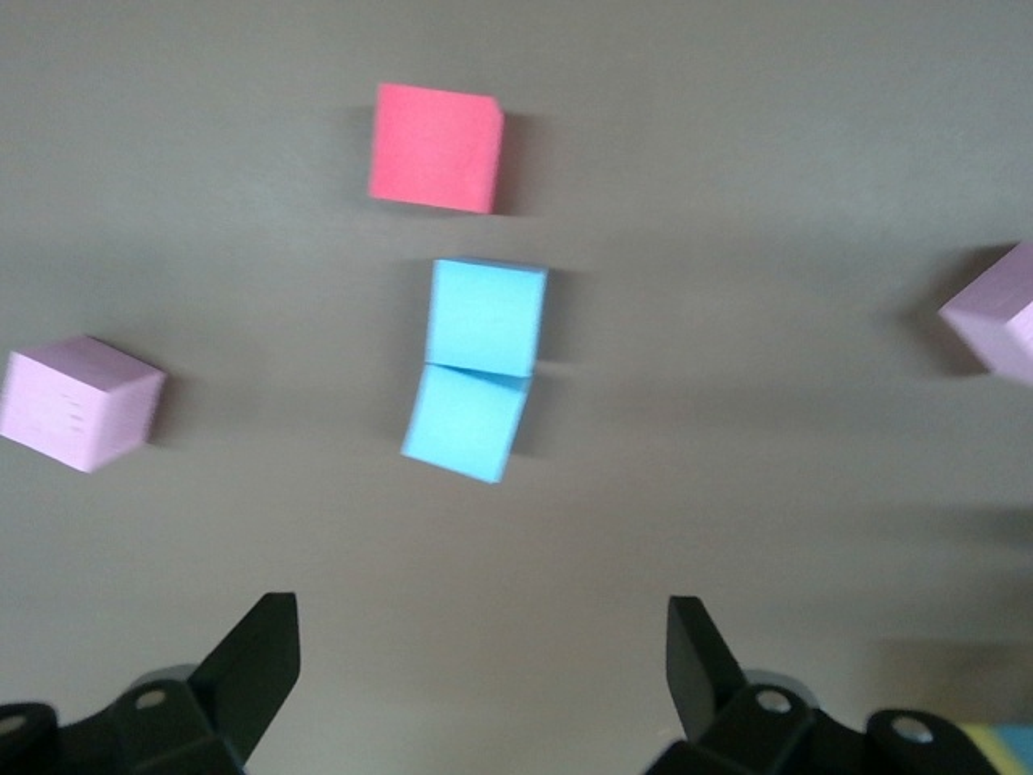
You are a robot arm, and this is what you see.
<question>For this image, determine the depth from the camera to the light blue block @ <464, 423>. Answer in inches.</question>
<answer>14.9 in</answer>
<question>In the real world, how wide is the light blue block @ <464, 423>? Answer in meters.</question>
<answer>0.062 m</answer>
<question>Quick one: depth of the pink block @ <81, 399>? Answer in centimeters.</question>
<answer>39.2 cm</answer>
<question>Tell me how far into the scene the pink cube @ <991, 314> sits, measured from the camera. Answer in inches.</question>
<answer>13.9 in</answer>
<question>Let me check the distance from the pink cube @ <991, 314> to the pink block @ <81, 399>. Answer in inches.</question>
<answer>21.7 in</answer>
